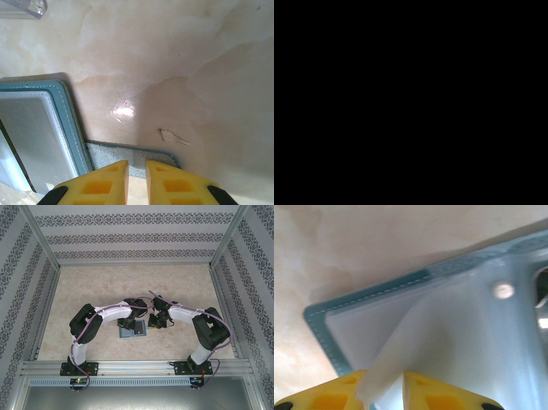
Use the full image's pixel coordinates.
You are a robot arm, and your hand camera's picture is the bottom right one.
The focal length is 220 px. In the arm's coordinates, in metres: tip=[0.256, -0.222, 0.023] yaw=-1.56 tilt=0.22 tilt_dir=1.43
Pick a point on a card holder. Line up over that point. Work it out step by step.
Card holder: pixel (357, 299)
Spot straight below the gripper: (389, 373)
Error right in the image: about -0.016 m
Error up in the image: about 0.034 m
Image right, in the arm's axes = (cos(yaw), sin(yaw)) = (cos(-1.56), sin(-1.56)) = (0.011, -1.000)
Image up, in the arm's axes = (-sin(yaw), cos(yaw)) = (1.000, 0.011)
Move = error right * image right + error up * image up = -0.016 * (0.011, -1.000) + 0.034 * (1.000, 0.011) = (0.034, 0.016) m
New position = tip + move = (0.256, -0.222) + (0.034, 0.016) = (0.290, -0.206) m
Distance to move = sqrt(0.034^2 + 0.016^2) = 0.038 m
Already lined up (within 0.02 m)? 0.038 >= 0.02, so no
